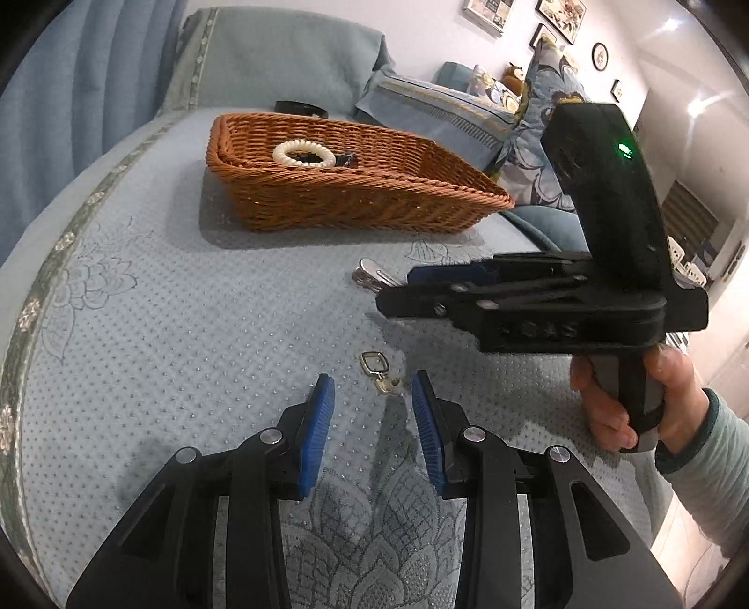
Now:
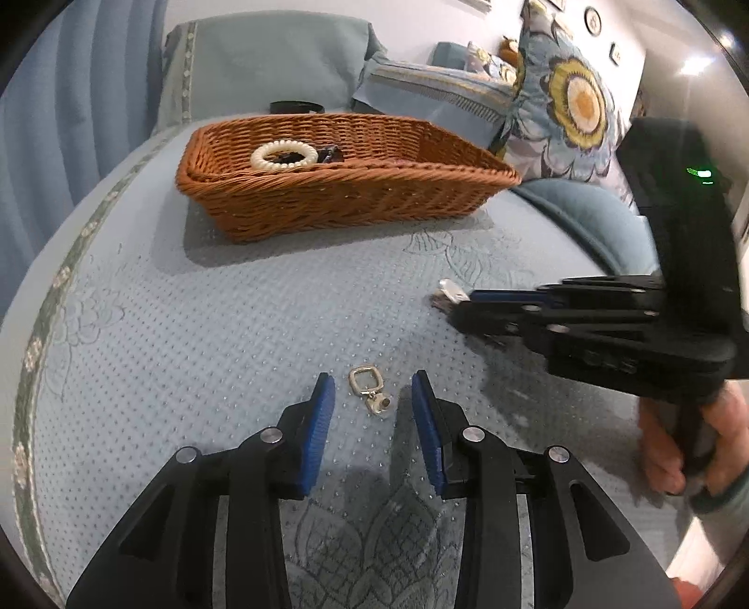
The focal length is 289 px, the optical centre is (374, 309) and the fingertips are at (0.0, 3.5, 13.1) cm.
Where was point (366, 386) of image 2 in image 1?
[374, 369]
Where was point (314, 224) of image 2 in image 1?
[325, 223]
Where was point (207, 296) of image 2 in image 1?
[224, 276]
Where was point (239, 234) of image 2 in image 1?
[256, 222]
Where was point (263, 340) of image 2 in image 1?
[280, 321]
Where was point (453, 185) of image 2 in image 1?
[454, 202]
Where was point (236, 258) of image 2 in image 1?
[251, 244]
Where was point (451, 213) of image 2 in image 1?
[447, 228]
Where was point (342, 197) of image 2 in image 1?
[357, 201]
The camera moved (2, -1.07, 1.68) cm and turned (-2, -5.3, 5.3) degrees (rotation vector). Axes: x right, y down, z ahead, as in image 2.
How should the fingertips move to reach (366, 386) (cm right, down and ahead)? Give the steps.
Same point in image 1: (374, 369)
Lens distortion: small
Corrected for the turn = (374, 369) rotated by (2, 5.3, -5.3) degrees = (406, 357)
Shift in x = 406 − 366 = 40 px
Pixels from centre = 406 − 374 = 32 px
Depth = (focal length × move right − pixels from centre × move ahead) ÷ shift = (289 × 2 − 32 × 1.68) ÷ 40 = (578 − 53.76) ÷ 40 = 524.24 ÷ 40 = 13.1 cm
Right of the camera = (x − centre x) × depth ÷ focal length = (366 − 374) × 13.1 ÷ 289 = -0.4 cm
Down from the camera = (y − centre y) × depth ÷ focal length = (386 − 309) × 13.1 ÷ 289 = 3.5 cm
From the fingertips = (right, down, depth) − fingertips = (-0.4, 3.5, 13.1) − (0.0, 3.5, 13.1) = (-0.4, 0.0, 0.0) cm
Is that point where the fingertips would close? yes
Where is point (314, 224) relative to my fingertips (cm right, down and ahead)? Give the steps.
Same point in image 1: (325, 223)
Lens distortion: small
Corrected for the turn = (325, 223) rotated by (2, 5.3, -5.3) degrees = (344, 217)
Shift in x = 344 − 314 = 30 px
Pixels from centre = 344 − 374 = -30 px
Depth = (focal length × move right − pixels from centre × move ahead) ÷ shift = (289 × 2 − (-30) × 1.68) ÷ 30 = (578 − (-50.4)) ÷ 30 = 628.4 ÷ 30 = 20.9 cm
Right of the camera ≈ -4.5 cm
Down from the camera ≈ -6.5 cm
From the fingertips = (right, down, depth) − fingertips = (-4.5, -6.5, 20.9) − (0.0, 3.5, 13.1) = (-4.5, -10.0, 7.8) cm
Is that point where the fingertips would close? no
